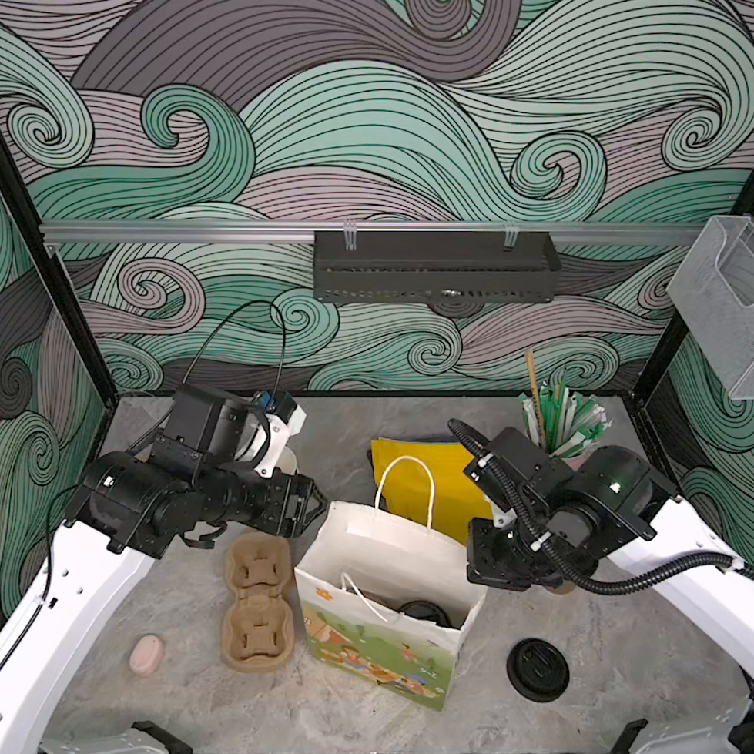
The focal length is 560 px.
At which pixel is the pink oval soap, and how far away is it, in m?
(146, 653), 0.840 m
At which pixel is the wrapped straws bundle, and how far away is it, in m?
(546, 408), 0.954 m
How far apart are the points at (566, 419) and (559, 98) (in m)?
0.486
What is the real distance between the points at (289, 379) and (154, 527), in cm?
82.8
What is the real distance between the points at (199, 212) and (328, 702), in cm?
81.8
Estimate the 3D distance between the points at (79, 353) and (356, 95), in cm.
73.6
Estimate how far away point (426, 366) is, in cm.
123.5
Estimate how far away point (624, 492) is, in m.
0.444
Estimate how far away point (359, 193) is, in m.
0.930
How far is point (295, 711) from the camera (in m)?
0.821
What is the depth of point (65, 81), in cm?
80.8
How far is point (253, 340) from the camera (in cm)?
118.5
